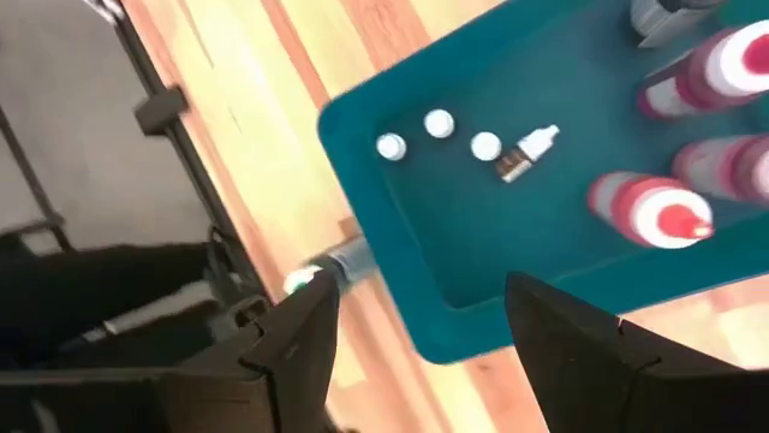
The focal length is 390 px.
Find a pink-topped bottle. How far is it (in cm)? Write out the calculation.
Position in the image: (714, 79)
Edge pixels: (700, 47), (715, 109)
Span in pixels = sqrt((715 - 700)^2 + (109 - 47)^2) = 64 px
Actual span: about 3.0 cm
Depth = focal length * actual span / span in pixels = 390 * 3.0 / 64 = 18.3 cm
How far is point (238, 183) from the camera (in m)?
0.355
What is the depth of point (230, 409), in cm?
4.8
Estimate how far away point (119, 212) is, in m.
1.326
